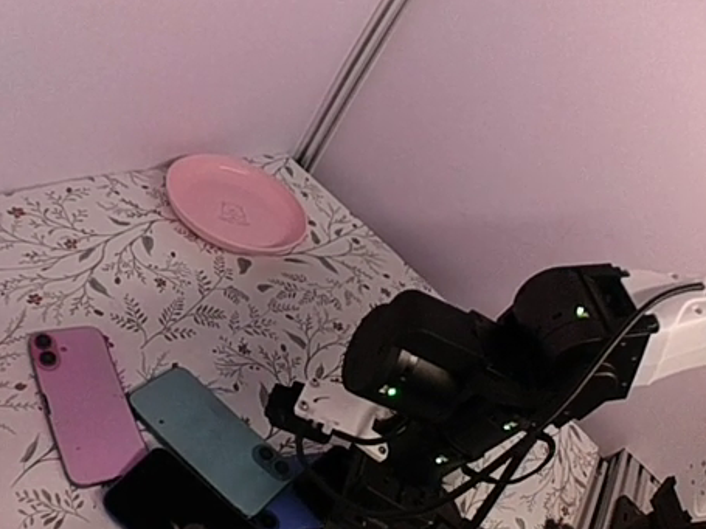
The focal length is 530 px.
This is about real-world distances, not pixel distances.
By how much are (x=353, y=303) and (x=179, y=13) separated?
1.346 ft

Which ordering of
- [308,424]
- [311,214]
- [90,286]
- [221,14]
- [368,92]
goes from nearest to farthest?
[308,424]
[90,286]
[221,14]
[311,214]
[368,92]

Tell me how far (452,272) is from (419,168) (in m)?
0.173

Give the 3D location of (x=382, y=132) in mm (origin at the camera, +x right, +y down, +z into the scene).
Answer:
(47, -215, 846)

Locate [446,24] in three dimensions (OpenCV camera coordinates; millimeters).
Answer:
(138, -368, 744)

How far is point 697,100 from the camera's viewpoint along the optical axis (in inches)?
22.39

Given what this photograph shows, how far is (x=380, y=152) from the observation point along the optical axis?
85.5 cm

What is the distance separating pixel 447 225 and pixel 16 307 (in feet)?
2.019

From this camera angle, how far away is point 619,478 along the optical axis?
669 millimetres

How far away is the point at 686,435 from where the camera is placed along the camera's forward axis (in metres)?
0.676

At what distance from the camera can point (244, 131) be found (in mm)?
770

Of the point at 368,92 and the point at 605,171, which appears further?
the point at 368,92

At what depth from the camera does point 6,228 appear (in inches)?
18.41

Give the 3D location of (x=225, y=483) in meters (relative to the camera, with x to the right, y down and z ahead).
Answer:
(-0.101, 0.169, 0.381)

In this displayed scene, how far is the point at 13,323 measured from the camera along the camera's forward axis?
399 millimetres

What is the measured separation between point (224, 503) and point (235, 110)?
1.769ft

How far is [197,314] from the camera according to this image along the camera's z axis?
527 mm

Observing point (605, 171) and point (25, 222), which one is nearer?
point (25, 222)

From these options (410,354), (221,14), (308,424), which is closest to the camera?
(410,354)

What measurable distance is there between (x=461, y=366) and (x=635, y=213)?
504 mm

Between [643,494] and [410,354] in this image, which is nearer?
[410,354]

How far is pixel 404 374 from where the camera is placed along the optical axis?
285 millimetres

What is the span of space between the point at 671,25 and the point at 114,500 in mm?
801
